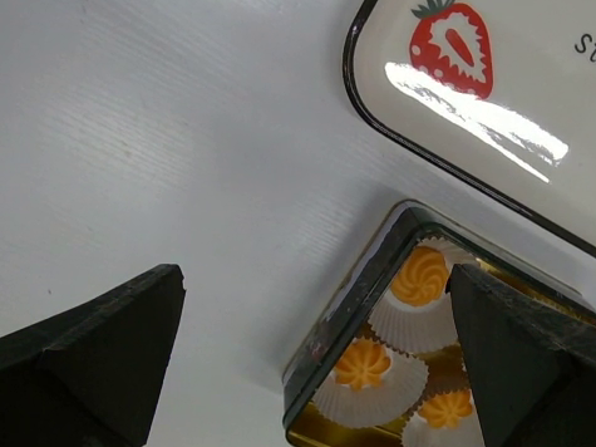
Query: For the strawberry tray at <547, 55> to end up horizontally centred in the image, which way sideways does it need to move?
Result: Left.
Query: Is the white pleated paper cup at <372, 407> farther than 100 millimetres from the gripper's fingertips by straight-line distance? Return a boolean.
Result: True
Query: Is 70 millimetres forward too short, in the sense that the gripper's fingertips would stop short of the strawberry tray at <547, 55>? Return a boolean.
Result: True
